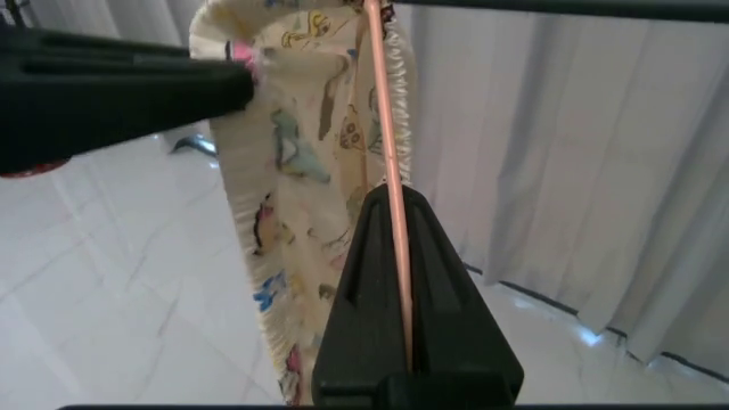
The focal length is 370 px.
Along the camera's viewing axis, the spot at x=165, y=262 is 1.68 m out.
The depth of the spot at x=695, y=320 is 1.13 m.
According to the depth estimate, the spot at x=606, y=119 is 1.04 m from the camera.
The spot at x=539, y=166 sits 1.23 m from the camera.
